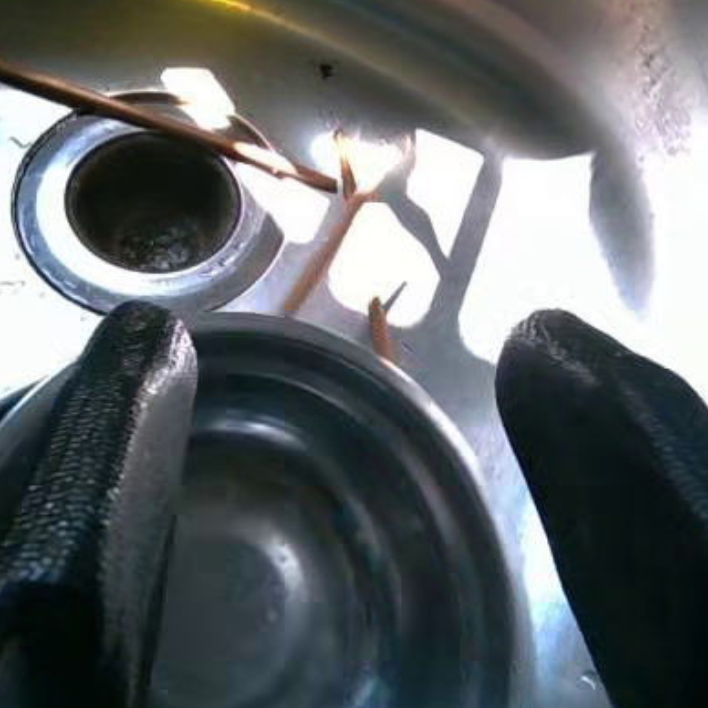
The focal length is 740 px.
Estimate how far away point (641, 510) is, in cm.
6.8
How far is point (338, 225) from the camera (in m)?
0.314
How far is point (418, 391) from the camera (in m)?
0.234
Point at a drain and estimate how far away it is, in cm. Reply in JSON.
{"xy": [128, 212], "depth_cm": 31.0}
